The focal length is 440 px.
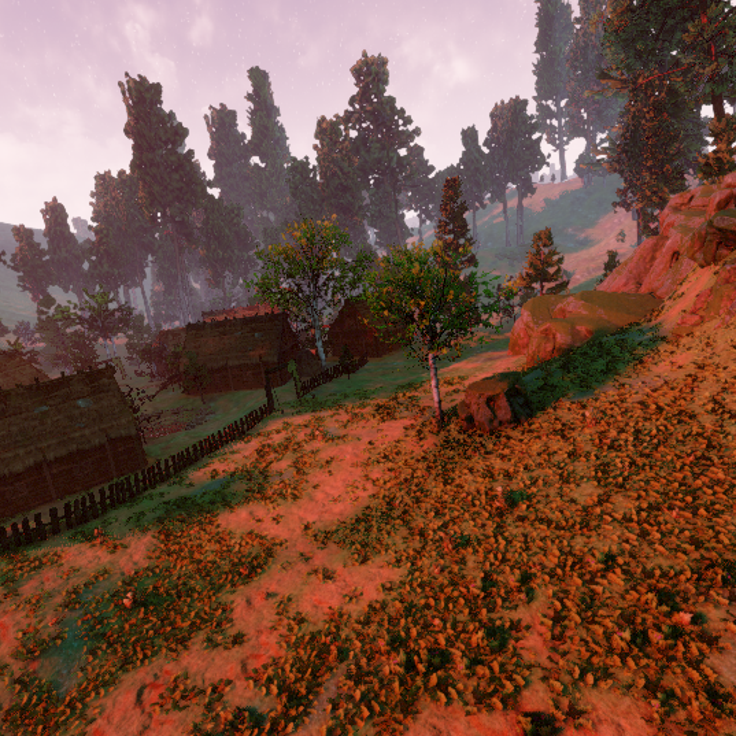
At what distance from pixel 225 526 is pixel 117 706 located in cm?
889

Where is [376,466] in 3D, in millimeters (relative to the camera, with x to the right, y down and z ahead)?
(363, 5332, 23619)

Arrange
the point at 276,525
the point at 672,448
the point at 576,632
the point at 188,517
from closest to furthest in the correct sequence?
the point at 576,632, the point at 672,448, the point at 276,525, the point at 188,517

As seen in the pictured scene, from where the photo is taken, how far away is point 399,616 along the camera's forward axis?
43.3 feet

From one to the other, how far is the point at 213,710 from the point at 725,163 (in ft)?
234

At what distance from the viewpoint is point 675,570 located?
11.7 m

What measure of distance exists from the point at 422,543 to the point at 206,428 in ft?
100.0

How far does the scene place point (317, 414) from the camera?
34.6 m

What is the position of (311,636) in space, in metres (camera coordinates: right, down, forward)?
(-1.78, 8.32, 13.45)

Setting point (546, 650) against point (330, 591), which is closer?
point (546, 650)

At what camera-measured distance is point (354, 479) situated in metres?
22.9

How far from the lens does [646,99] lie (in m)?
69.5

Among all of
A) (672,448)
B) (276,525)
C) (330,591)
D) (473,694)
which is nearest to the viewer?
(473,694)

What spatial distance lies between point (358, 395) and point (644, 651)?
2921cm

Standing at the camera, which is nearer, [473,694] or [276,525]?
[473,694]

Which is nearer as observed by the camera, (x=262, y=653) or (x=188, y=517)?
(x=262, y=653)

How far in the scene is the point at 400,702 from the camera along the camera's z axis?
10457mm

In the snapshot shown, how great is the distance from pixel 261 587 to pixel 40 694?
705 cm

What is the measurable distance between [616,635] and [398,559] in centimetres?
714

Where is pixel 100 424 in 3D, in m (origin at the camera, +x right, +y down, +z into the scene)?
(-20.21, 4.27, 31.96)

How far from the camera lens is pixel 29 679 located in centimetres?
1293

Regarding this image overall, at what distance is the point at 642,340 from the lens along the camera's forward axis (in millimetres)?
26671

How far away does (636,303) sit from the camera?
33939mm
